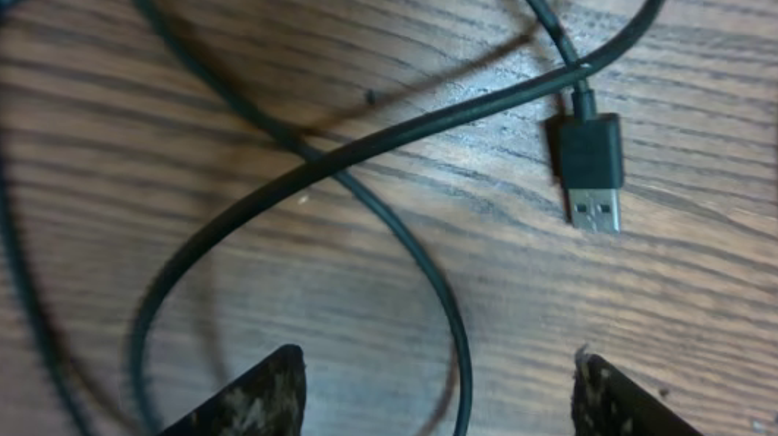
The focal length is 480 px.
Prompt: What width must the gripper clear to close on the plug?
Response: 0.6 inches

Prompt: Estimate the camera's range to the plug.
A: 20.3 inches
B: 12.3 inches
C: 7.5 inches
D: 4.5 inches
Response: D

